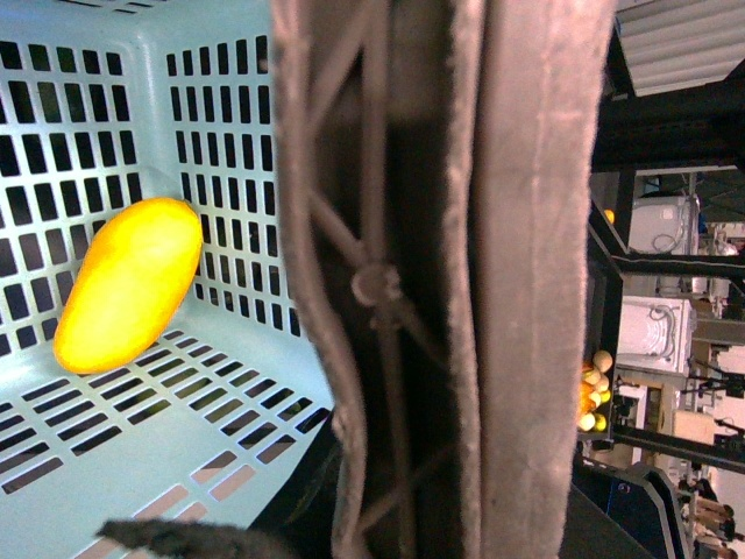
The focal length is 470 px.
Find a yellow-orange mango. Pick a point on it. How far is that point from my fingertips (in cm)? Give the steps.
Where the fingertips would meet: pixel (413, 384), depth ≈ 10.2 cm
Yellow-orange mango: pixel (127, 287), depth ≈ 26.6 cm
Forward = object depth − fingertip depth = 26.6 − 10.2 = 16.4 cm
Right of the fingertips ≈ -15.0 cm
Down from the fingertips ≈ -2.1 cm
Distance = √(forward² + right² + down²) = √(16.4² + (-15.0)² + (-2.1)²) = 22.3 cm
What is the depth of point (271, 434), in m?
0.256
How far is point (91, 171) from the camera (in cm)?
27.8
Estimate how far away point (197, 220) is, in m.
0.304
